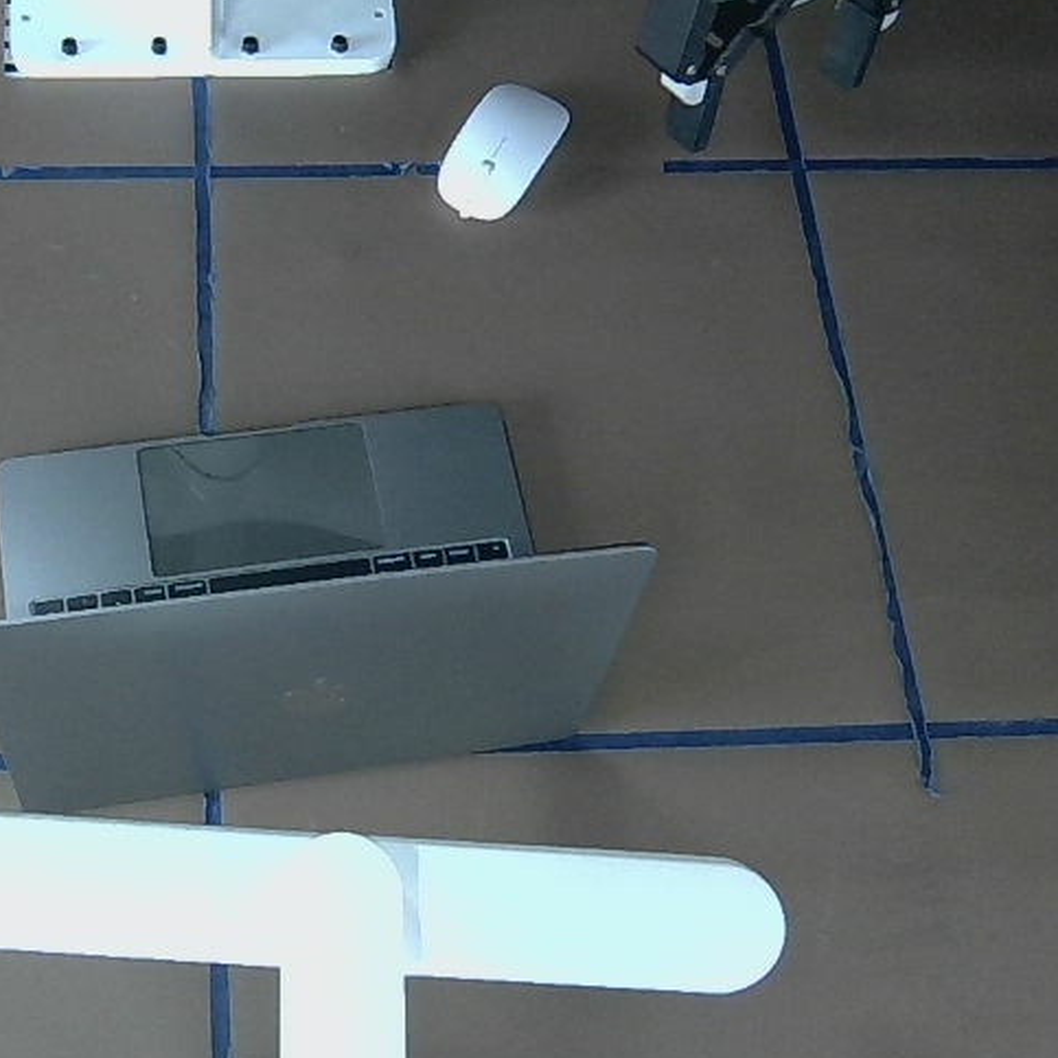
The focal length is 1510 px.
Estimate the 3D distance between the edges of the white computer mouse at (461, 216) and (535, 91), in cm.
11.1
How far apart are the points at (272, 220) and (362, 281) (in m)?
0.07
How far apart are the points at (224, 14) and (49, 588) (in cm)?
43.1
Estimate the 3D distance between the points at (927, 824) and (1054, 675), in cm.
12.6
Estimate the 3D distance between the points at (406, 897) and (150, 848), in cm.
8.0
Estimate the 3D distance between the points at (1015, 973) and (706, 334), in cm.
41.8
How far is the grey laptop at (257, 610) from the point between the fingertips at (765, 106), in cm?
31.8
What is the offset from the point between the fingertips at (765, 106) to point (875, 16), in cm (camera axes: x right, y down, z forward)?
4.2, -3.4, -1.7
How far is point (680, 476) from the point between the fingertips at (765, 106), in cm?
29.2
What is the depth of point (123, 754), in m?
0.76
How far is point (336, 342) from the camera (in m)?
0.95
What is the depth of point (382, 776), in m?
0.84
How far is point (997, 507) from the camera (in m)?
0.92
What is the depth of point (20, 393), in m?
0.92
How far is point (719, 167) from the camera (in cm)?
101.7
